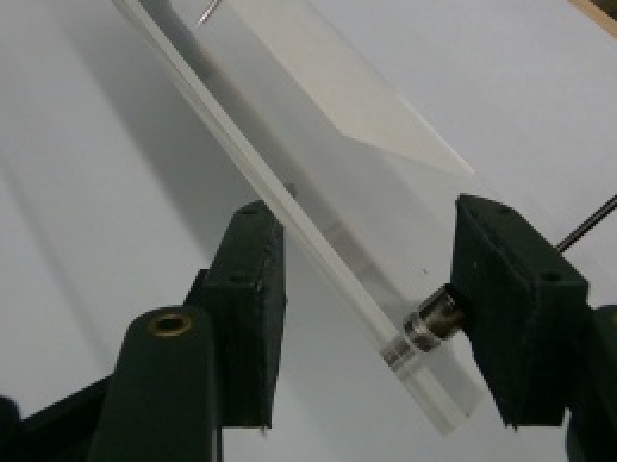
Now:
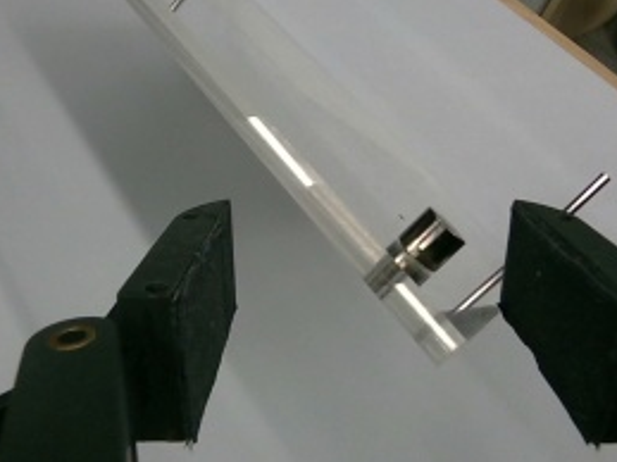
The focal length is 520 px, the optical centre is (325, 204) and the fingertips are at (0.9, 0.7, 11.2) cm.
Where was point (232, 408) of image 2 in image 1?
[287, 402]
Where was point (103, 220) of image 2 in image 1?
[151, 216]
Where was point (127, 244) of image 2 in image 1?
[175, 240]
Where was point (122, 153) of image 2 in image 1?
[166, 149]
